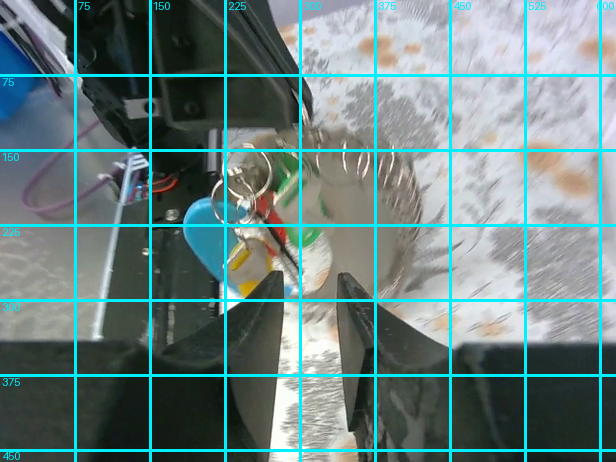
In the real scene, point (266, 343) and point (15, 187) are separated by 61 centimeters, point to point.
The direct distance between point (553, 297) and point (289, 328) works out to 22 centimeters.
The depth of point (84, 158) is 53 centimeters.
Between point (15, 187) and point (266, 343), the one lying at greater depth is point (15, 187).
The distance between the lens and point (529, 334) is 28 centimeters.
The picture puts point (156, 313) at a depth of 37 centimeters.
